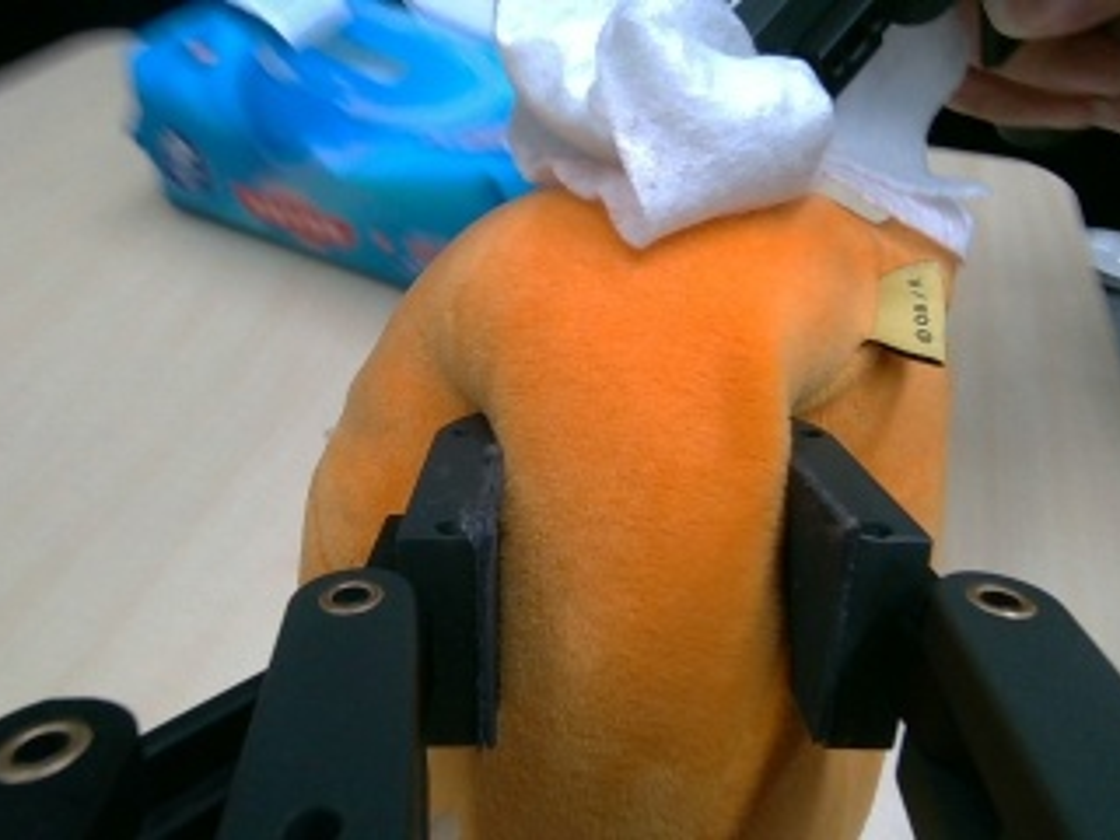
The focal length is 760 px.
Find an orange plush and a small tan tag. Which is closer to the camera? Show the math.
Orange plush: at (659, 456), depth ~ 8.7 cm
Small tan tag: at (915, 316), depth ~ 11.9 cm
Depths: 8.7 < 11.9
Closer: orange plush
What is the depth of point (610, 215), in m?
0.108
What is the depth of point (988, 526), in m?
0.231
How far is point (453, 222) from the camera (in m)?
0.267
